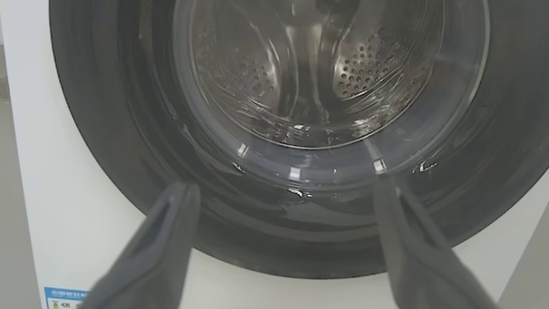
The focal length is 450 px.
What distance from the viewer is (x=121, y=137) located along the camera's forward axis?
407mm

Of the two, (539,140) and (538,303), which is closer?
(539,140)

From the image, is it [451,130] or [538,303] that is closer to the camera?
[451,130]

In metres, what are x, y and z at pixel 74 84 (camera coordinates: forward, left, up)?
(0.378, 0.167, 0.058)

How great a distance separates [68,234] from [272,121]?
0.817ft

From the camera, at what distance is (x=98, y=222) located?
49.2 centimetres

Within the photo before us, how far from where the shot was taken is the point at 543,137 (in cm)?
40.2

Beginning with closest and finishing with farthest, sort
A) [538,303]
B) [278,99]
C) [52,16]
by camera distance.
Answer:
[52,16]
[278,99]
[538,303]

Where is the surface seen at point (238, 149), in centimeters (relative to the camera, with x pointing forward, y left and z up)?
(46.6, 3.7, 0.6)

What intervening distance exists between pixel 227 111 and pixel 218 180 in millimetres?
70

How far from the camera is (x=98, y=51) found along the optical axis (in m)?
0.369

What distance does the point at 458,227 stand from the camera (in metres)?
0.457

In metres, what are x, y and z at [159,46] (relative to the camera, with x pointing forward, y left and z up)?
(0.396, 0.102, 0.096)

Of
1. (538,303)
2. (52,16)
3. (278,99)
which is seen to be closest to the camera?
(52,16)

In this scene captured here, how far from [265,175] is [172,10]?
0.609 ft

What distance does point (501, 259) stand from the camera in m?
0.547

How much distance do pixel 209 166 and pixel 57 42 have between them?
17.3cm

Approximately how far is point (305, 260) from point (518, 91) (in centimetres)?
26.7

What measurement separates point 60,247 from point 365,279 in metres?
0.349

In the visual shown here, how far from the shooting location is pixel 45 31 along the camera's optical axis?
381 millimetres

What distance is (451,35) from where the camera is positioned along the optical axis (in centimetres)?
40.6

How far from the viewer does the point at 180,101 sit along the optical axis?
1.403 feet

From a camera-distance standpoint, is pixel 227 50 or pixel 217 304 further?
pixel 217 304
